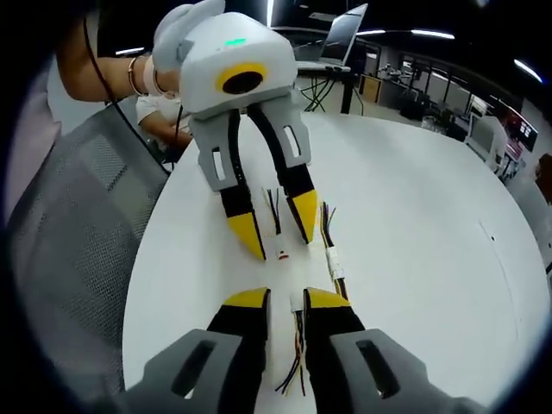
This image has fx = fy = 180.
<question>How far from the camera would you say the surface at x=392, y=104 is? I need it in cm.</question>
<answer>~322.3 cm.</answer>
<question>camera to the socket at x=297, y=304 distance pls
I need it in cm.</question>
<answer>~14.0 cm.</answer>
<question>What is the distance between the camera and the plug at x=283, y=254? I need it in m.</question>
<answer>~0.170 m.</answer>
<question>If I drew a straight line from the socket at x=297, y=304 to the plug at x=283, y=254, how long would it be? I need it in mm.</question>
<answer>~49 mm.</answer>
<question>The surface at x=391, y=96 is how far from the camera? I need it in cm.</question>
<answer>~308.0 cm.</answer>
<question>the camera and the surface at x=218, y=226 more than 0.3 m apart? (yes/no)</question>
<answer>No.</answer>
